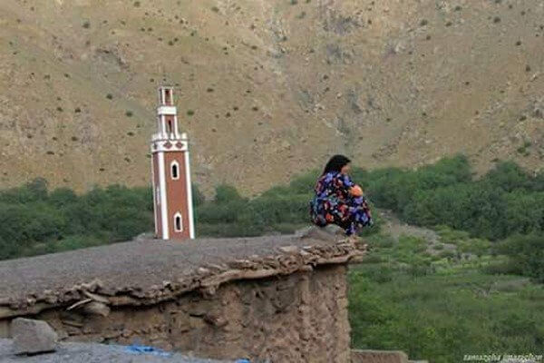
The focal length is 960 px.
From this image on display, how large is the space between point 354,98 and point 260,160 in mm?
9757

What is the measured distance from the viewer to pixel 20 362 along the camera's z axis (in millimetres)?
5438

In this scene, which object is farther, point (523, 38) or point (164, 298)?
point (523, 38)

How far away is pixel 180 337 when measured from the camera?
7.70 m

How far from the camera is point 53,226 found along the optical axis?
44.1 m

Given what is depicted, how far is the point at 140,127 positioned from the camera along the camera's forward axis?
56500mm

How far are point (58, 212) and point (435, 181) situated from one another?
2025cm

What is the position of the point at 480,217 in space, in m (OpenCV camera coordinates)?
(10.71, 1.84, 49.41)

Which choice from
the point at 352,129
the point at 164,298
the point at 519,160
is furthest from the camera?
the point at 352,129

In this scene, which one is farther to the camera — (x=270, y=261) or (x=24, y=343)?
(x=270, y=261)

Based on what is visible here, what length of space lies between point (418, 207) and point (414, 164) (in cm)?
575

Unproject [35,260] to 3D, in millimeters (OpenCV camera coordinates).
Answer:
(-2427, 815, 9867)

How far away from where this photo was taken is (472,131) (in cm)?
5581

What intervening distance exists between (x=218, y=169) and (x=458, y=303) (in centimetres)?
2795

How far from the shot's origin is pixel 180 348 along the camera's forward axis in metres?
7.61

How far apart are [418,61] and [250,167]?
49.1 feet

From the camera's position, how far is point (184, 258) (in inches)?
328

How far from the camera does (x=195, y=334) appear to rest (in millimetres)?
7809

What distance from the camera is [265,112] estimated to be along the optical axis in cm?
6106

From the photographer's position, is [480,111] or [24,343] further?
[480,111]

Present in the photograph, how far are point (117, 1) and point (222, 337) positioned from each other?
194ft

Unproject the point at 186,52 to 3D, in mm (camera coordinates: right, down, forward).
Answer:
(-5571, -8401, 62438)

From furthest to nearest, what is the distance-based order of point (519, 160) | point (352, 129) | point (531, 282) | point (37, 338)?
point (352, 129) > point (519, 160) > point (531, 282) > point (37, 338)
